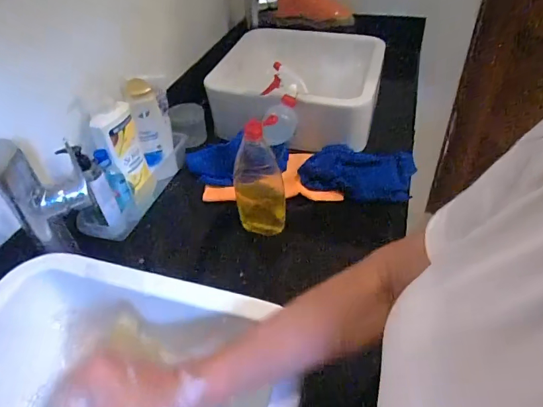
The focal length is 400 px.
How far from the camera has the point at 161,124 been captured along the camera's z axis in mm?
822

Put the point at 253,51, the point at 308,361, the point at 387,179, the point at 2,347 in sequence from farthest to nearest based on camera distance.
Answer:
the point at 253,51, the point at 387,179, the point at 2,347, the point at 308,361

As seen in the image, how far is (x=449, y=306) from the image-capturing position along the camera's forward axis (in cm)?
24.1

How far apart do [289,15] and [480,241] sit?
119.5 cm

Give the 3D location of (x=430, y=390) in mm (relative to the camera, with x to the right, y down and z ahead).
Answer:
(89, 104, 221)

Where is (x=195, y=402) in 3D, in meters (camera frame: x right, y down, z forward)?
(-0.062, 0.162, 0.327)

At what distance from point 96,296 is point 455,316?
1.446ft

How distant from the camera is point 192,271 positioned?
0.80 metres

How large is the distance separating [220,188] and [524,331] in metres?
0.68

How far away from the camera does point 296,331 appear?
1.157ft

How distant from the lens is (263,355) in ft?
1.14

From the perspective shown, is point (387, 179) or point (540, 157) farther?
point (387, 179)

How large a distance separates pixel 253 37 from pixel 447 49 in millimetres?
595

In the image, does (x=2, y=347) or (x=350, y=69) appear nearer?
(x=2, y=347)

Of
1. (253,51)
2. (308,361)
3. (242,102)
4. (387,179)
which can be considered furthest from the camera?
(253,51)

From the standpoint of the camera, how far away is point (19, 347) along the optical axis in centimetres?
50.6

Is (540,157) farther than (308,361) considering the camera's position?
No

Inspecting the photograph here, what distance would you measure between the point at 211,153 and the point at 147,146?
0.499 feet

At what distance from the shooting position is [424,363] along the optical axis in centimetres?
23.7

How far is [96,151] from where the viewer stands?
0.70 metres

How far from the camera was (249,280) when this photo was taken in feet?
2.66

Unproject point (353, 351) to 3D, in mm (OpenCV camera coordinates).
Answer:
(72, 129, 345)

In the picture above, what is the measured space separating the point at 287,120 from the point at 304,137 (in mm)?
61
